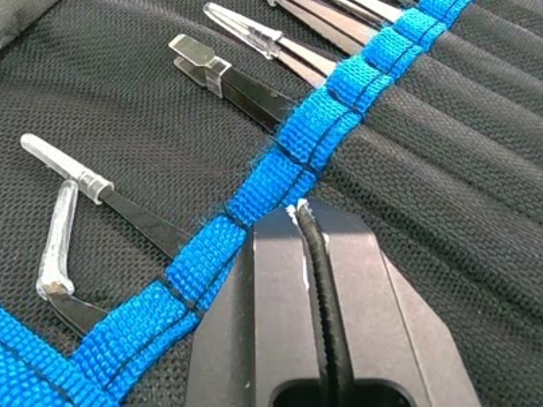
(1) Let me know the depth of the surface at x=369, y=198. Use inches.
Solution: approximately 5 in
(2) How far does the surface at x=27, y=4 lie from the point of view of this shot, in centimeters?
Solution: approximately 14 cm
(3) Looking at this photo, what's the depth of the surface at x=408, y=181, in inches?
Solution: approximately 5 in
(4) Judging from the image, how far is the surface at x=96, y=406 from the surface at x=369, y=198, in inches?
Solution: approximately 3 in
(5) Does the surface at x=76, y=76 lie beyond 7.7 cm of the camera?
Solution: yep
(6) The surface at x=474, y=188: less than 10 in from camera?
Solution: yep
